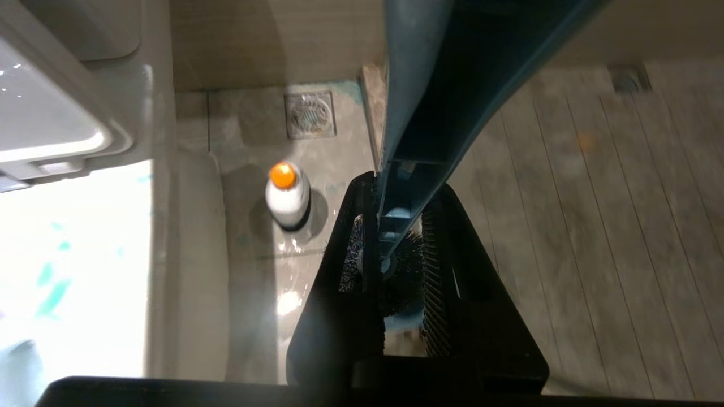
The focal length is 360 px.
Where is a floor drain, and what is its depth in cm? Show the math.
Pixel: (308, 114)
Endpoints: (307, 91), (312, 138)
Size in pixels = √((312 - 307)² + (138 - 91)²) = 47 px
True size ≈ 10.1 cm
Distance = focal length × true size / size in pixels = 360 × 10.1 / 47 = 77.4 cm
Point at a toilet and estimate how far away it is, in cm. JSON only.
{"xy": [53, 109], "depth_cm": 21.9}
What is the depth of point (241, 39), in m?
0.61
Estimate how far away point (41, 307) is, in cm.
25.6
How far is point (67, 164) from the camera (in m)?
0.27
